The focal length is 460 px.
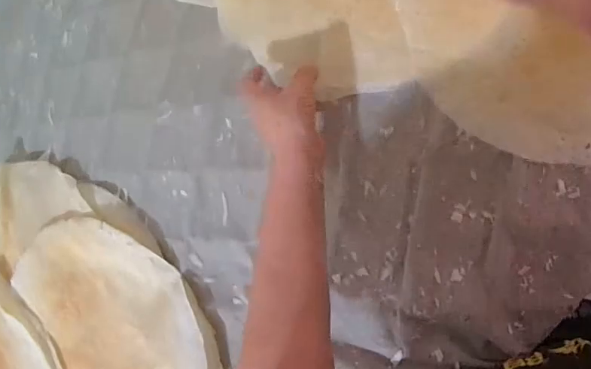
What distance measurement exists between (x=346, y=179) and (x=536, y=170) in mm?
192

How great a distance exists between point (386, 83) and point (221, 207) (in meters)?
0.230

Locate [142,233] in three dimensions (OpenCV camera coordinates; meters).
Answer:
(-0.189, 0.063, 0.548)

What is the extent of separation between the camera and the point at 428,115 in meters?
0.446

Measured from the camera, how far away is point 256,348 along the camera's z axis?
327 mm

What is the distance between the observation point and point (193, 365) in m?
0.481

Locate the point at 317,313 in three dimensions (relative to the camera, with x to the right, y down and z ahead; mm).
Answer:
(14, 101, 351)

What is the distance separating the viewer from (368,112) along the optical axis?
467 millimetres

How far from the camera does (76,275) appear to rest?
1.808 ft

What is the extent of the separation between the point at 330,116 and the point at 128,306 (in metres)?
0.334

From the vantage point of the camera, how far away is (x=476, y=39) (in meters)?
0.422

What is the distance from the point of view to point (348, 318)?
0.466m

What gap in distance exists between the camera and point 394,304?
0.448m

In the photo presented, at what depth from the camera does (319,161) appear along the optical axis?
38.3 centimetres

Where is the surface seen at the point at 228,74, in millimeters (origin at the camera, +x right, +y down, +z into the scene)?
(-80, -125, 526)
